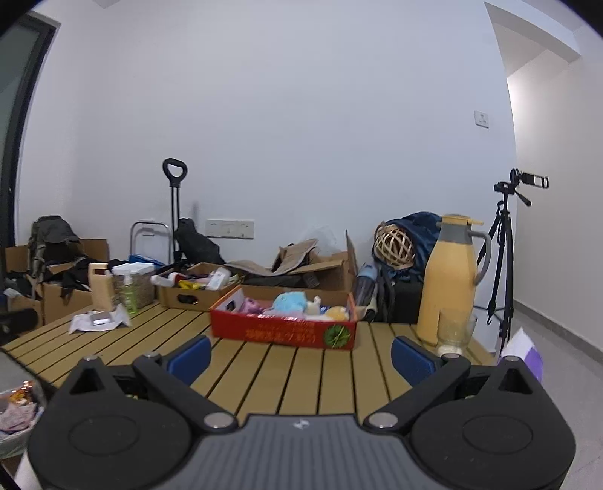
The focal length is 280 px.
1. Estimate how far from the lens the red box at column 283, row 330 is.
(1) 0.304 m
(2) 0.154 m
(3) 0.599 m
3
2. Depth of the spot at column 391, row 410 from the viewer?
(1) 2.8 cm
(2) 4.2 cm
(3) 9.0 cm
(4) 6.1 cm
4
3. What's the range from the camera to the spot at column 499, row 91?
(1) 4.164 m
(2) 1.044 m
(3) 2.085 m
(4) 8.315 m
2
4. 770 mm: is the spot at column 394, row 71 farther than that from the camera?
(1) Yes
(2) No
1
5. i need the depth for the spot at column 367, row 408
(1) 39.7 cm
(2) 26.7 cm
1
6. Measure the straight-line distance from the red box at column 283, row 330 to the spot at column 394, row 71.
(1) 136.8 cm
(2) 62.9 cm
1
